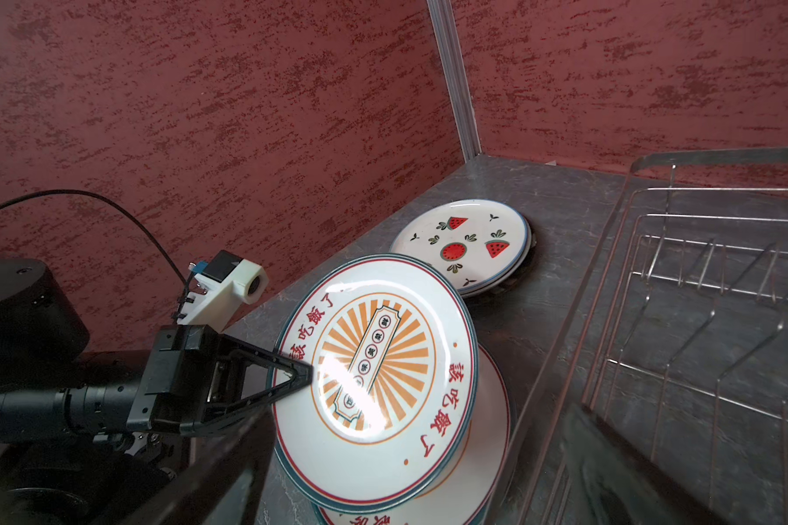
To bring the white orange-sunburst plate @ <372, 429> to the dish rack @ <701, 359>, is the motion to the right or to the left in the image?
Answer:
right
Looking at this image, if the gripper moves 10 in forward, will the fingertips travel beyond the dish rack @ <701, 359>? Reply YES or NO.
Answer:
YES
